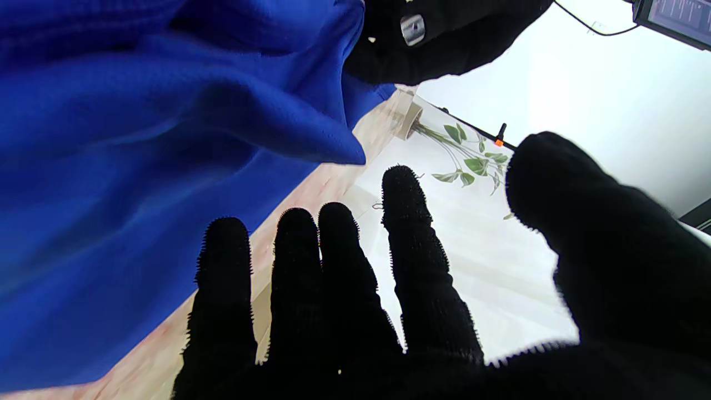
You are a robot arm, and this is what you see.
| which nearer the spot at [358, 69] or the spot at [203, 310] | the spot at [203, 310] |
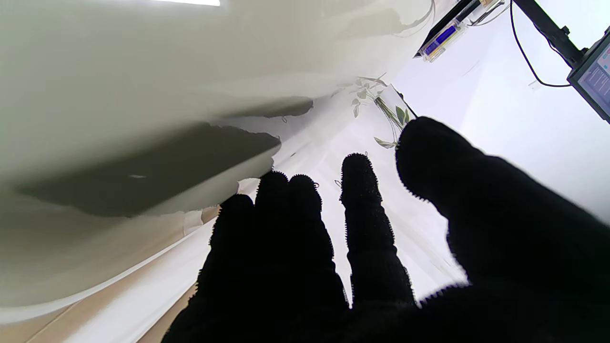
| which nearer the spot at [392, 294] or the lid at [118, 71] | the lid at [118, 71] |
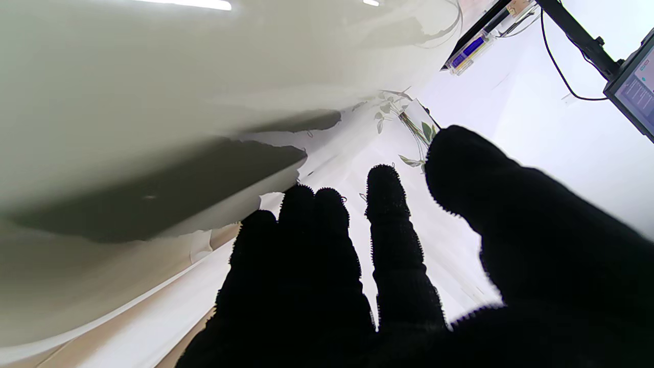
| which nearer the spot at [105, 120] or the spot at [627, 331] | the spot at [627, 331] |
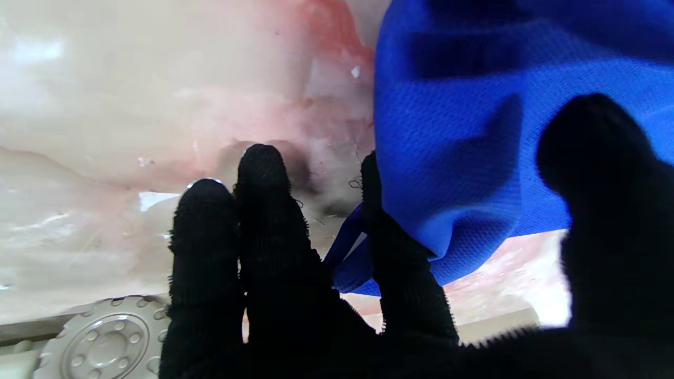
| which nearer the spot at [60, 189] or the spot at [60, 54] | the spot at [60, 54] |
